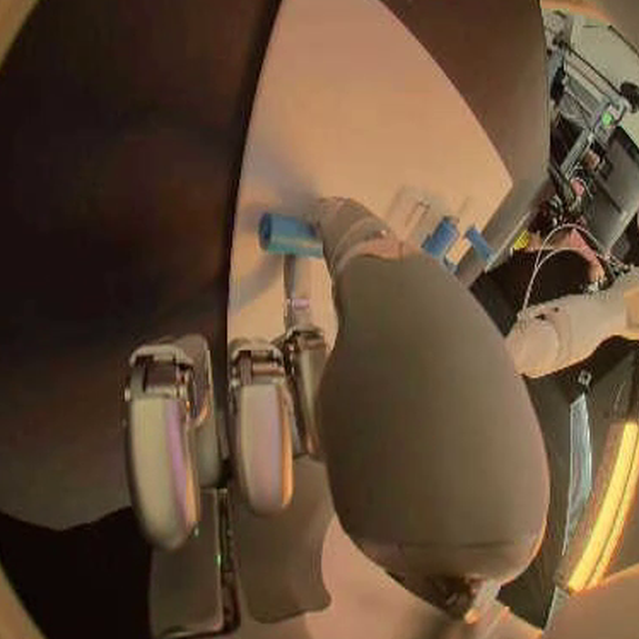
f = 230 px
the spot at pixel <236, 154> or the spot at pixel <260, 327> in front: the spot at pixel <236, 154>
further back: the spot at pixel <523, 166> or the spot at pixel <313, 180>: the spot at pixel <523, 166>
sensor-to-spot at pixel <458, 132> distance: 5 inches
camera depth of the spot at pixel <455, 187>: 7 inches
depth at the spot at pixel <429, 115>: 4 inches
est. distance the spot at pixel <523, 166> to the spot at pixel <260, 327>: 17 inches
